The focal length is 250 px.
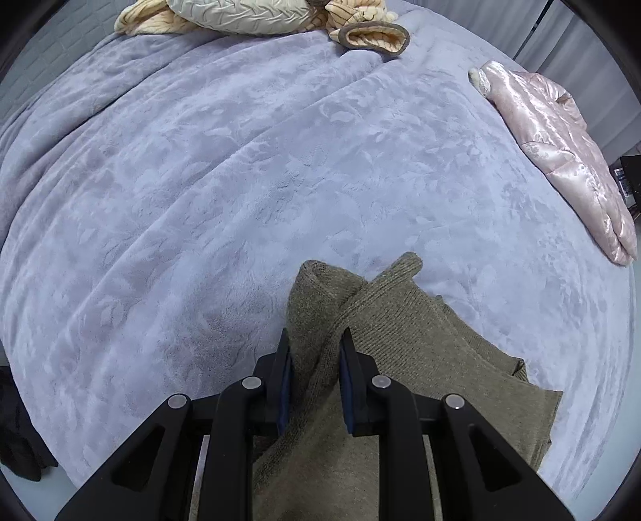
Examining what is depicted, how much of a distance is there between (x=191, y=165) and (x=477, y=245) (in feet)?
1.026

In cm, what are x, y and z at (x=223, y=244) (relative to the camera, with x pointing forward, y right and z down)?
(19.7, -7.6, -2.4)

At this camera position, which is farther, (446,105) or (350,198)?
(446,105)

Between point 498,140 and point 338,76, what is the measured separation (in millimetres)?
274

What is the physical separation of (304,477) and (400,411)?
10.5 centimetres

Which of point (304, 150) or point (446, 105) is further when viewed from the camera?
point (446, 105)

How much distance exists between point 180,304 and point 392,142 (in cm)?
27.1

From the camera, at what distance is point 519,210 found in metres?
0.233

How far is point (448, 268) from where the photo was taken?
0.209m

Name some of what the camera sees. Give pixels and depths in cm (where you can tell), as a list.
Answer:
- lavender embossed blanket [240,168]: 20.7 cm
- pink quilted jacket [561,152]

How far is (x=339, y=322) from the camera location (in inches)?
4.93

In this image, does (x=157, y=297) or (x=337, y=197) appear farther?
(x=337, y=197)

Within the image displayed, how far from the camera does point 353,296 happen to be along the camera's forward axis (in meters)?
0.132

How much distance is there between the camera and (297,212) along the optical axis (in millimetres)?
212

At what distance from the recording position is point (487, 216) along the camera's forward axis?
0.736ft

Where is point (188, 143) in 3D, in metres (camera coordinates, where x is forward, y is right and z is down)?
(0.231, -0.145, -0.152)

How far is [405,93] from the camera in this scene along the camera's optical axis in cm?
27.2

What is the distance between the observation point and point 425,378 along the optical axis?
0.143m
